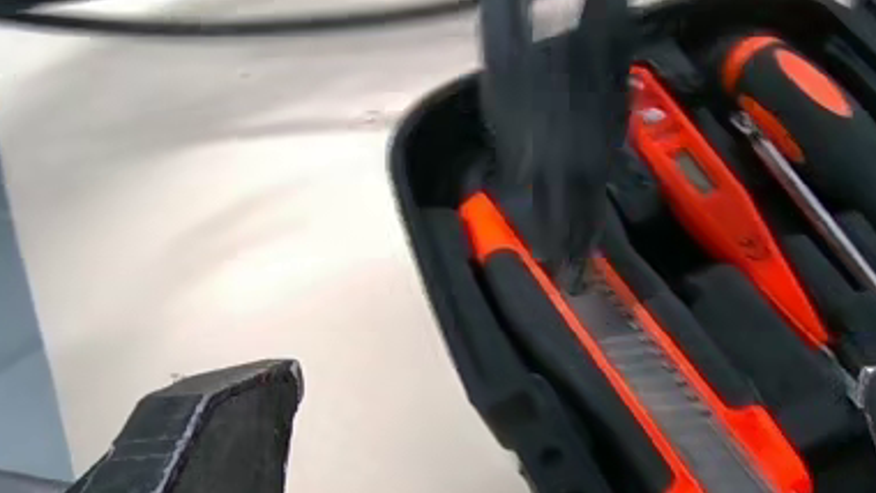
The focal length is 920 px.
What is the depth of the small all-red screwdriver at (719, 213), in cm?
24.6
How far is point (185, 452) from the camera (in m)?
0.069
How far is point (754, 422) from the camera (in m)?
0.191
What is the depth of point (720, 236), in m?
0.226
